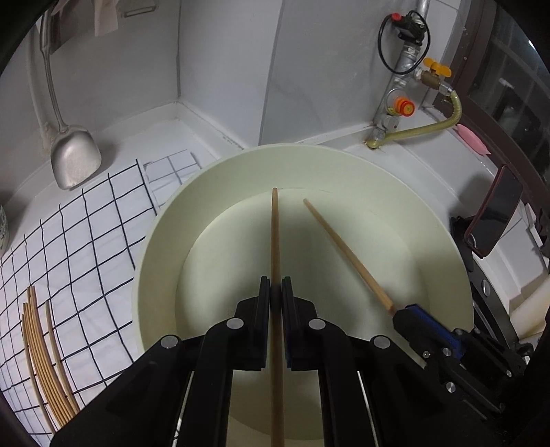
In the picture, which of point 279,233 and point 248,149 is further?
point 279,233

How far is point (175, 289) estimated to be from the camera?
0.153 metres

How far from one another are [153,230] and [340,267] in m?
0.163

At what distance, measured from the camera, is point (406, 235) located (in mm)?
220

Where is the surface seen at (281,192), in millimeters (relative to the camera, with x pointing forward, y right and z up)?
(231, 7, 41)

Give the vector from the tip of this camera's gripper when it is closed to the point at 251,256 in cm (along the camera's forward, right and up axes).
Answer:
(5.7, -2.1, 1.1)

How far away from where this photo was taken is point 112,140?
0.923ft

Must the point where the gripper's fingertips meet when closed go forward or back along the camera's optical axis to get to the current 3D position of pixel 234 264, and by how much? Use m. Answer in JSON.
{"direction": "forward", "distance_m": 0.050}

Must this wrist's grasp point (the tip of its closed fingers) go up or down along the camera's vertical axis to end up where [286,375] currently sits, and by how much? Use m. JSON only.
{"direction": "down", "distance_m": 0.080}

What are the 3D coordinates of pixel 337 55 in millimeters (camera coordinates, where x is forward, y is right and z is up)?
(182, 76, 211)

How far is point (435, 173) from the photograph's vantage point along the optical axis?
0.328 metres

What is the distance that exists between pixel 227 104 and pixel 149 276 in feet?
0.745

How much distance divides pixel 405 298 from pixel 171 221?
0.762ft

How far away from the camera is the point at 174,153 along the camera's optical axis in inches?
11.28

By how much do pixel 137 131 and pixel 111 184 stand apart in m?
0.167

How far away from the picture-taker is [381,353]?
0.057 m

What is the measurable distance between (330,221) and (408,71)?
29.5cm

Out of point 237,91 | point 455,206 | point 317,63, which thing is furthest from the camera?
point 455,206

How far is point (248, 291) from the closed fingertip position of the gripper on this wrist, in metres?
0.048

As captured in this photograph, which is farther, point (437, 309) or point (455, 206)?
point (455, 206)

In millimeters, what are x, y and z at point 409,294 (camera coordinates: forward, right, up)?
(187, 146, -70)

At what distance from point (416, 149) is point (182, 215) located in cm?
43.7

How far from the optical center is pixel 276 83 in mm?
174

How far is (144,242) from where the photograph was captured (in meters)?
0.117

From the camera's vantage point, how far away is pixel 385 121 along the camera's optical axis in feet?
1.005

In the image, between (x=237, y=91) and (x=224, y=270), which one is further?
(x=237, y=91)

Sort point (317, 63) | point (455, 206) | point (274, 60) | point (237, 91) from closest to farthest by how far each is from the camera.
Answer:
point (274, 60), point (317, 63), point (237, 91), point (455, 206)
